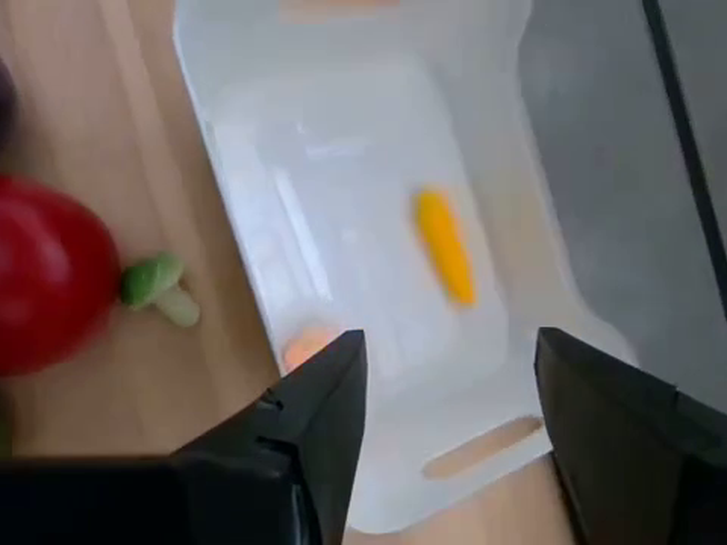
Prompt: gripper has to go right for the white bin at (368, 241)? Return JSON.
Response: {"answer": false}

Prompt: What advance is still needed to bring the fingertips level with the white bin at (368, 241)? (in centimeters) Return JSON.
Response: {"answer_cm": 14.9}

